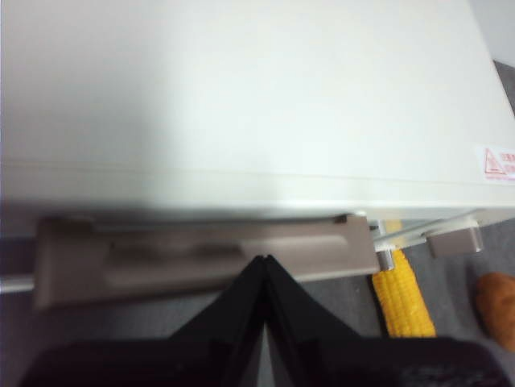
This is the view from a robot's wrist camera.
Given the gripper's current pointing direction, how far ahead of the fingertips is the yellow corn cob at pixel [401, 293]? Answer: ~21.5 cm.
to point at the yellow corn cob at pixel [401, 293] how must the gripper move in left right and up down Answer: Right: 14.2 cm, down: 15.9 cm.
